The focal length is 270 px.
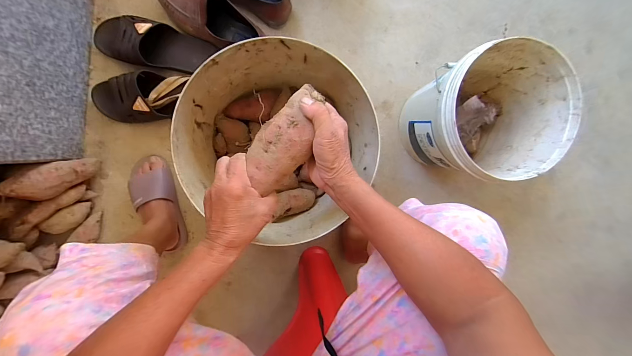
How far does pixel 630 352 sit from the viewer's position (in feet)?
2.78

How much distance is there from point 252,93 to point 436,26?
0.54 meters

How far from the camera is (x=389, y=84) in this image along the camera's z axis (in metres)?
0.73

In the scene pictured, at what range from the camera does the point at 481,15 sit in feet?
2.40

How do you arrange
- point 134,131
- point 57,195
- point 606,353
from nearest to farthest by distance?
1. point 57,195
2. point 134,131
3. point 606,353

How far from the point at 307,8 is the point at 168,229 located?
0.62 metres

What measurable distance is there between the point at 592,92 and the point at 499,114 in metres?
0.42

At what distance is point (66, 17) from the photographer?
559 millimetres

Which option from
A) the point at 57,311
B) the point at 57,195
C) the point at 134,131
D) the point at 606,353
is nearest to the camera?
the point at 57,311

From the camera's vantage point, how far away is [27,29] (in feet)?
1.59

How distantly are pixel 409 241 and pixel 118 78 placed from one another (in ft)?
2.23

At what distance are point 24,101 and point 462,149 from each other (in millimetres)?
793

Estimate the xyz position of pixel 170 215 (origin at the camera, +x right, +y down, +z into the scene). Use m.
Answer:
(-0.336, 0.087, 0.634)

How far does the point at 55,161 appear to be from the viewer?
0.57 m

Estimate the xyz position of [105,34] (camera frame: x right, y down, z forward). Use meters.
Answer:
(-0.469, -0.321, 0.612)

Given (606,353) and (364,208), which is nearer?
(364,208)

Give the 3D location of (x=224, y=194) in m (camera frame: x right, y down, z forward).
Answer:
(-0.100, 0.018, 0.300)

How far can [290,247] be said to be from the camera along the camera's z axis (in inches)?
29.63

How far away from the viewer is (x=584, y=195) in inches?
32.31

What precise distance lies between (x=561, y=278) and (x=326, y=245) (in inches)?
27.95

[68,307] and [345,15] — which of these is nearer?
[68,307]

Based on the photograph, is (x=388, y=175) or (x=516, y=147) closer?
(x=516, y=147)

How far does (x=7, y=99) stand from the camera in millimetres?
464
